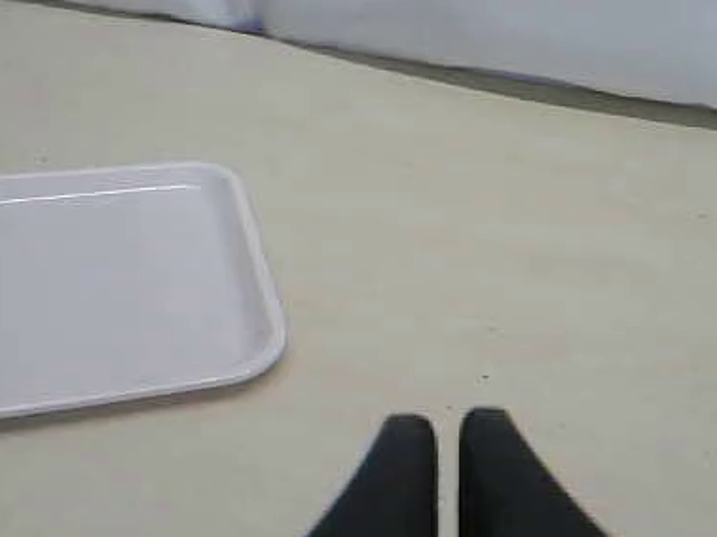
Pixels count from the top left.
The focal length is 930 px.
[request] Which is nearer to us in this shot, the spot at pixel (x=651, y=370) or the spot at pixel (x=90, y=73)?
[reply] the spot at pixel (x=651, y=370)
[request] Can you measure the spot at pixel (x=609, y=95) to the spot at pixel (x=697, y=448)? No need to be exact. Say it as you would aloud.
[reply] thirty-four centimetres
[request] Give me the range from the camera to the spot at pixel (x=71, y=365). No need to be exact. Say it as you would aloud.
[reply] forty centimetres
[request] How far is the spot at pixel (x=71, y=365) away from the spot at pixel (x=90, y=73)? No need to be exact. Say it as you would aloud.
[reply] thirty centimetres
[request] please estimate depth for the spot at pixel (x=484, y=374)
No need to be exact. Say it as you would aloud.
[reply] forty-one centimetres
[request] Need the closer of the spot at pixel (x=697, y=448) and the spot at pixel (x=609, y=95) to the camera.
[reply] the spot at pixel (x=697, y=448)
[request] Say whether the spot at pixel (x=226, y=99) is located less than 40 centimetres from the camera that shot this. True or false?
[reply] false
